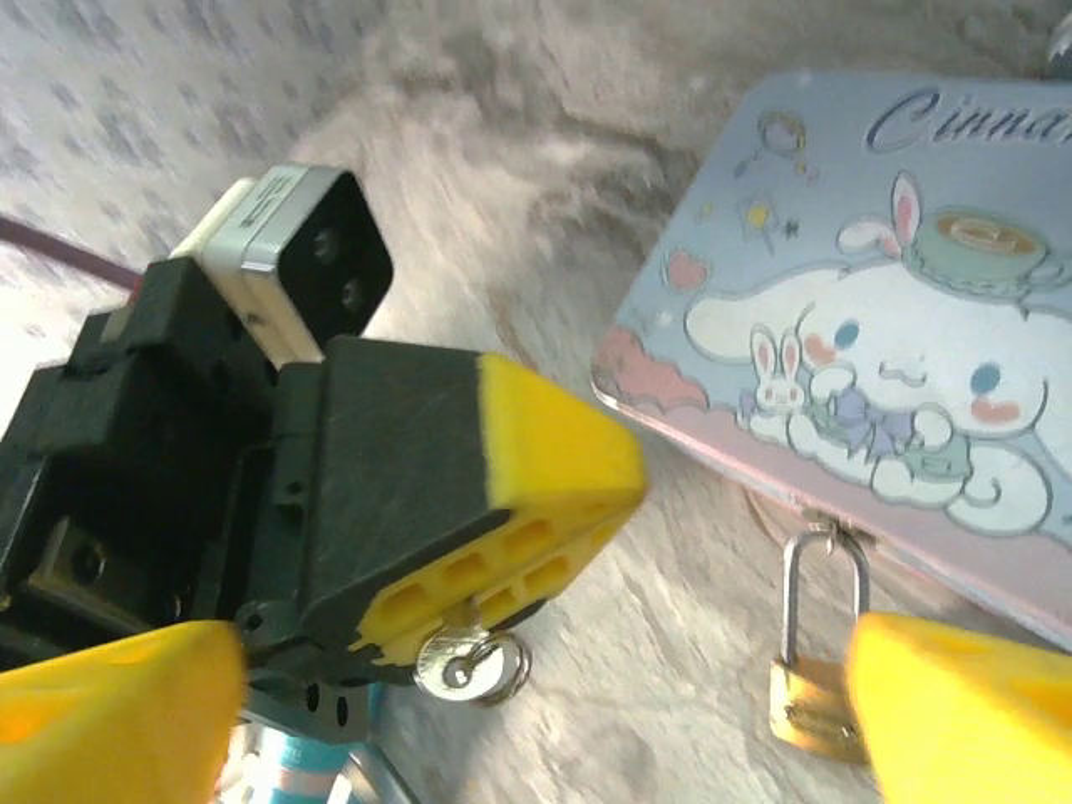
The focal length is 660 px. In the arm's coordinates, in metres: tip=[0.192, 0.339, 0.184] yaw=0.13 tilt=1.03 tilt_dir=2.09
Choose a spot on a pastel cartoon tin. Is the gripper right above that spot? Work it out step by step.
Pastel cartoon tin: at (871, 359)
Going straight down, the gripper lands at: (796, 694)
Error right in the picture ≈ 0.048 m
Error up in the picture ≈ 0.078 m
Picture right, in the arm's axes = (cos(yaw), sin(yaw)) = (cos(0.13), sin(0.13)) = (0.992, 0.130)
Picture up, in the arm's axes = (-sin(yaw), cos(yaw)) = (-0.130, 0.992)
Move = error right × picture right + error up × picture up = 0.048 × (0.992, 0.130) + 0.078 × (-0.130, 0.992) = (0.037, 0.084) m
Target = tip + move = (0.192, 0.339) + (0.037, 0.084) = (0.229, 0.423) m
Distance to move = √(0.037² + 0.084²) = 0.092 m
Lined up (within 0.02 m)? 0.092 ≥ 0.02, so no
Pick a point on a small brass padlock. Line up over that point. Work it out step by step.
Small brass padlock: at (818, 695)
Going straight down, the gripper lands at: (796, 694)
Error right in the picture ≈ 0.006 m
Error up in the picture ≈ 0.000 m
Picture right, in the arm's axes = (cos(yaw), sin(yaw)) = (cos(0.13), sin(0.13)) = (0.992, 0.130)
Picture up, in the arm's axes = (-sin(yaw), cos(yaw)) = (-0.130, 0.992)
Move = error right × picture right + error up × picture up = 0.006 × (0.992, 0.130) + 0.000 × (-0.130, 0.992) = (0.006, 0.001) m
Target = tip + move = (0.192, 0.339) + (0.006, 0.001) = (0.198, 0.340) m
Distance to move = √(0.006² + 0.001²) = 0.006 m
Already lined up (within 0.02 m)? 0.006 < 0.02, so yes
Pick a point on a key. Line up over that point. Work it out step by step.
Key: at (469, 662)
Going straight down, the gripper lands at: (796, 694)
Error right in the picture ≈ -0.028 m
Error up in the picture ≈ 0.002 m
Picture right, in the arm's axes = (cos(yaw), sin(yaw)) = (cos(0.13), sin(0.13)) = (0.992, 0.130)
Picture up, in the arm's axes = (-sin(yaw), cos(yaw)) = (-0.130, 0.992)
Move = error right × picture right + error up × picture up = -0.028 × (0.992, 0.130) + 0.002 × (-0.130, 0.992) = (-0.028, -0.002) m
Target = tip + move = (0.192, 0.339) + (-0.028, -0.002) = (0.164, 0.337) m
Distance to move = √((-0.028)² + (-0.002)²) = 0.028 m
Already lined up (within 0.02 m)? 0.028 ≥ 0.02, so no
